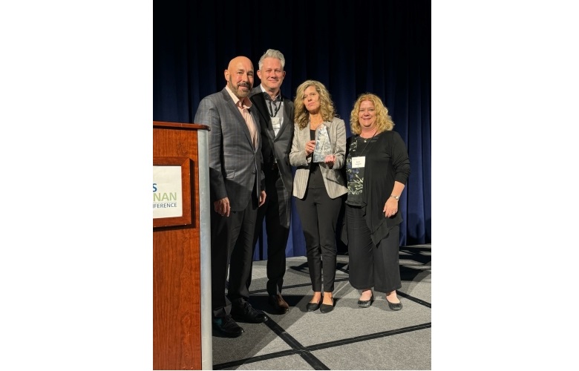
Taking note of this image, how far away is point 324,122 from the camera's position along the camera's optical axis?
2.33m

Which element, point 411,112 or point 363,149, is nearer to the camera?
point 363,149

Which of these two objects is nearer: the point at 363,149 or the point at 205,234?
the point at 205,234

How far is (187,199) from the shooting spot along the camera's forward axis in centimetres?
133

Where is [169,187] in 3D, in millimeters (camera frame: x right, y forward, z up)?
(-375, 1292, -6)

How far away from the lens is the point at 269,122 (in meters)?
2.32

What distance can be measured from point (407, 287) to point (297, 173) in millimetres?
1207

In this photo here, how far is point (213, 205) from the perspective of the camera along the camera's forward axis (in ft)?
6.60

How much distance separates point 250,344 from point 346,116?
9.97ft

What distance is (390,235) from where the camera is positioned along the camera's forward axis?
2.40 m

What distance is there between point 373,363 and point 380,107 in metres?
1.39

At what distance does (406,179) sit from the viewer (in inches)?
91.1

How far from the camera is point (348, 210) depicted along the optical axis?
244 centimetres

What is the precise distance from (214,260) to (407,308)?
117 centimetres

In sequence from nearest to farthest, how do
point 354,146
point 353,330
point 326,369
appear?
point 326,369
point 353,330
point 354,146

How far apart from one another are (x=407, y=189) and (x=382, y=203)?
2630mm

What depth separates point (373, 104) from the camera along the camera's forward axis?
2.38 m

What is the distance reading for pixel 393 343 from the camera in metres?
1.86

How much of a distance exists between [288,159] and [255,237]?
473mm

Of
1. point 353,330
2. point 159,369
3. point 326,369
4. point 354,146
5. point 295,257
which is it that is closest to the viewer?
point 159,369

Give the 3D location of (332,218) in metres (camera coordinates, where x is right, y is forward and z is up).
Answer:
(0.24, 2.32, -0.19)

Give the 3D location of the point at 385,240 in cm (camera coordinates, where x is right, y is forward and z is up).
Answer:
(56, 239, -32)

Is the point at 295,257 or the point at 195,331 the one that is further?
the point at 295,257
